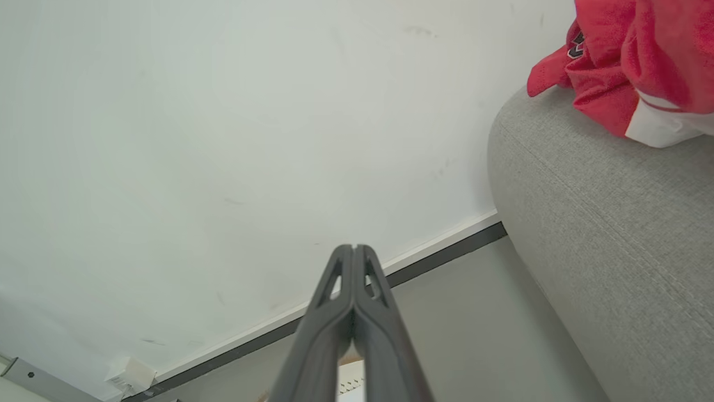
Measured from the camera, the closer of pixel (197,6) and pixel (146,350) is pixel (197,6).
From the viewpoint of this photo, pixel (446,16) is 50 cm away.
From the viewpoint of this photo, pixel (351,24) is 50 cm away.
Pixel (446,16) and pixel (225,331) are 81 cm apart.
Measured from the camera, pixel (401,67) is 53 cm away.
When pixel (344,230) and pixel (225,331) are compared by distance to the camera, the closer is pixel (344,230).
